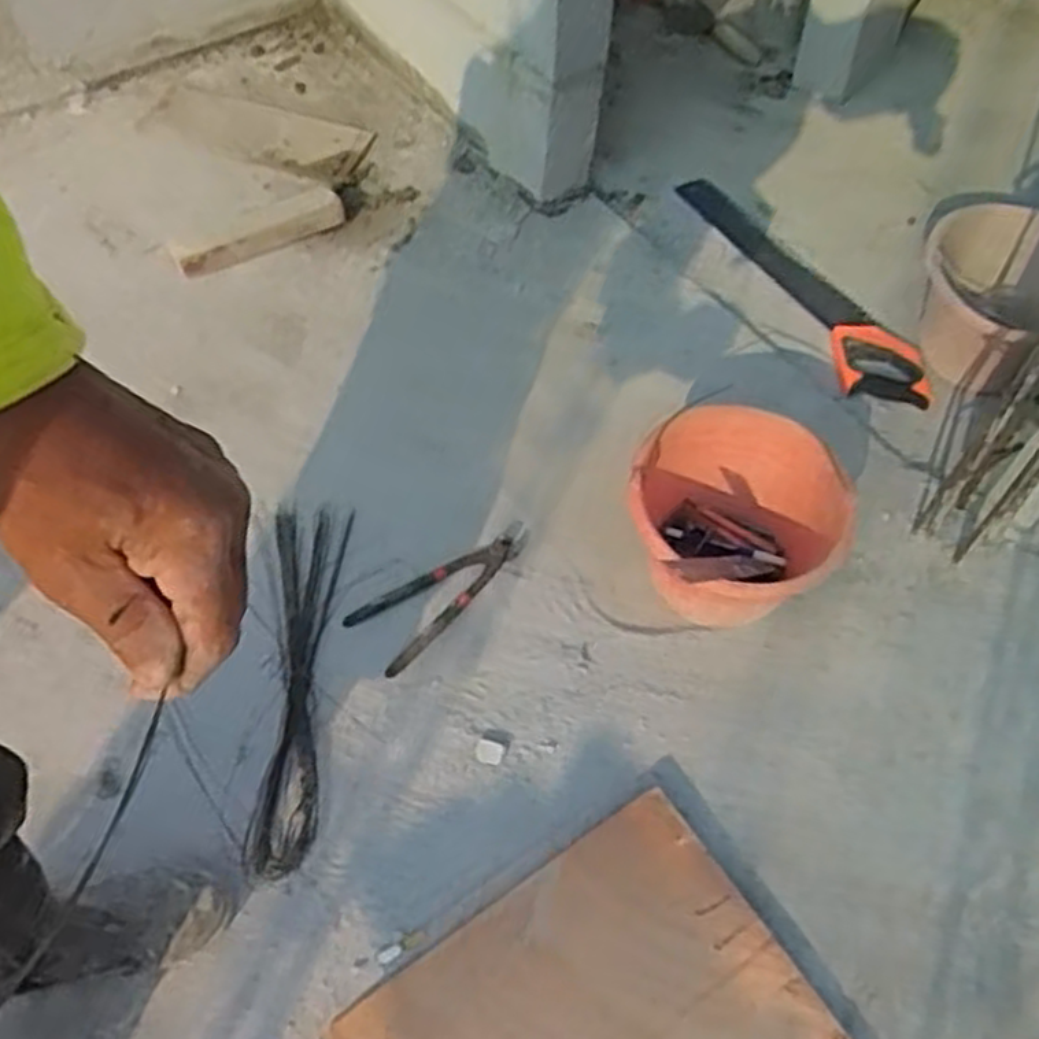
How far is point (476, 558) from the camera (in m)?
1.18
